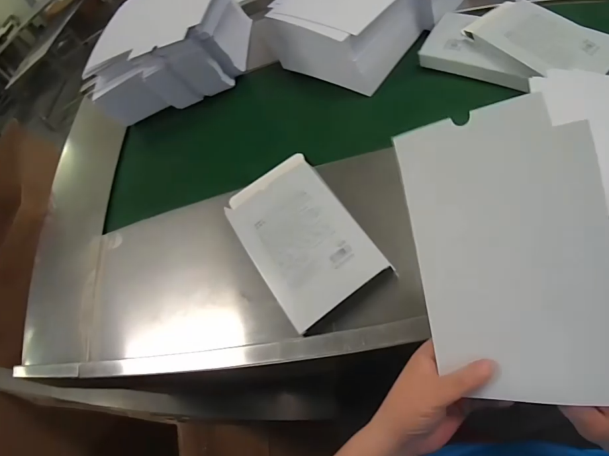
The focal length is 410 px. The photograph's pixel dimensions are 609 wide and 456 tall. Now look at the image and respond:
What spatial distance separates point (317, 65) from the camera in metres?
0.573

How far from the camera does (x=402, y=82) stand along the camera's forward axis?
1.782 feet

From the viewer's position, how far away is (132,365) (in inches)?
19.55

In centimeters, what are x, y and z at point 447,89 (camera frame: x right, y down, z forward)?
(19.2, -19.6, 51.6)

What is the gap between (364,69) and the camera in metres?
0.519

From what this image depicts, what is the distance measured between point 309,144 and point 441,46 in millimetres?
234

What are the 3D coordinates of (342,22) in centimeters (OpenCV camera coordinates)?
(4.1, -27.8, 49.9)

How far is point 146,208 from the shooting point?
632 millimetres

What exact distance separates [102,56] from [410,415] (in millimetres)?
708

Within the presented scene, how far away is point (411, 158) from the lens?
10.74 inches

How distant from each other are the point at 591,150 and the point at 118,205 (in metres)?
0.687

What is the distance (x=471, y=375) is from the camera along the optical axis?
0.810 ft

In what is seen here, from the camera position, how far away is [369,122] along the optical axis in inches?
21.48

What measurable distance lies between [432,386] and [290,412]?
60.66 inches

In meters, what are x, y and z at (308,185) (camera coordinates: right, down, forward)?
(0.004, -0.050, 0.486)

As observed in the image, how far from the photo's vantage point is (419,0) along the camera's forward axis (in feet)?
1.743
